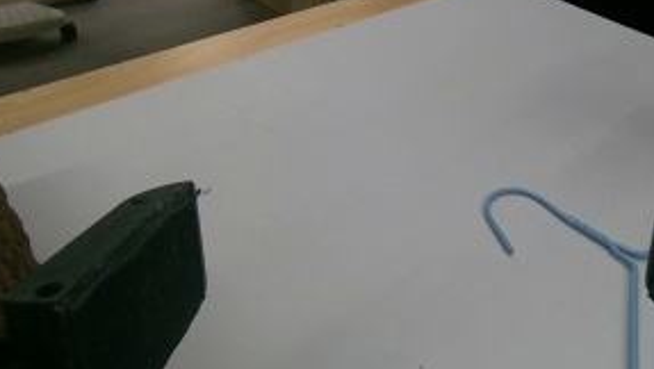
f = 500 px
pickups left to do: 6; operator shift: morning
What's the camera's distance to the hook at (511, 192), in cm? Answer in a sentence. The hook at (511, 192) appears at a camera distance of 34.0 centimetres.
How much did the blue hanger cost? The photo can't tell me what the hanger cost.
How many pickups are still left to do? There are 6 pickups left to do.
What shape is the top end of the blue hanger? A curved hook
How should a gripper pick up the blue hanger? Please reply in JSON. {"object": "blue hanger", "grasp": "close the jaws across the thin wire", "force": "gentle", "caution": "avoid bending the wire"}
